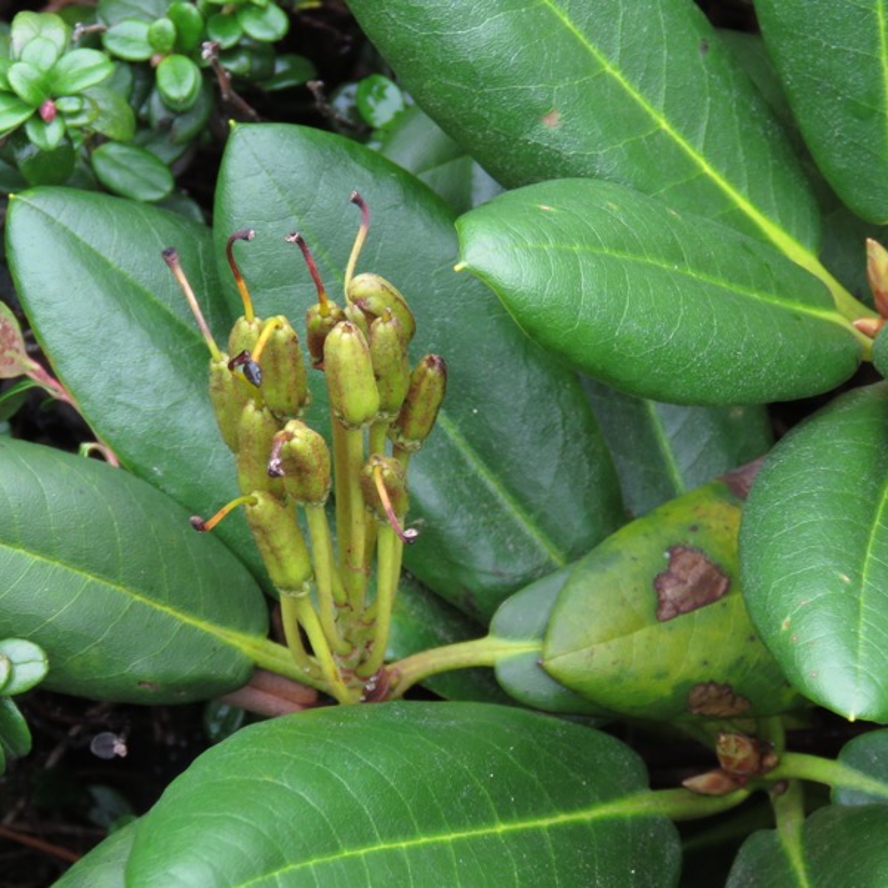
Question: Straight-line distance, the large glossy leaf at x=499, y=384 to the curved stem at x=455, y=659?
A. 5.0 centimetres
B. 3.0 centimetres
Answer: A.

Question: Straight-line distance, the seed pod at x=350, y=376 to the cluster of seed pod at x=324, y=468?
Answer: 1.5 centimetres

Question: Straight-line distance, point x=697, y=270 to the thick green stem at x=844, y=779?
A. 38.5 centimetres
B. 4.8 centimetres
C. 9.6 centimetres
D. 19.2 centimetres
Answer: C.

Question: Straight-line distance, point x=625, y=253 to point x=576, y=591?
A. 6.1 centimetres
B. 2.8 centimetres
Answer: A.

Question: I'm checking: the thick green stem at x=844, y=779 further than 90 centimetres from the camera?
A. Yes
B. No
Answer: B.

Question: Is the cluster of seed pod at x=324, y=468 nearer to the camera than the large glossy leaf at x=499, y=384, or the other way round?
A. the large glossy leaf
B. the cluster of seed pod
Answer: B.

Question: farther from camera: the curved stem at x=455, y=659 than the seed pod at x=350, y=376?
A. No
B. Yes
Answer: B.

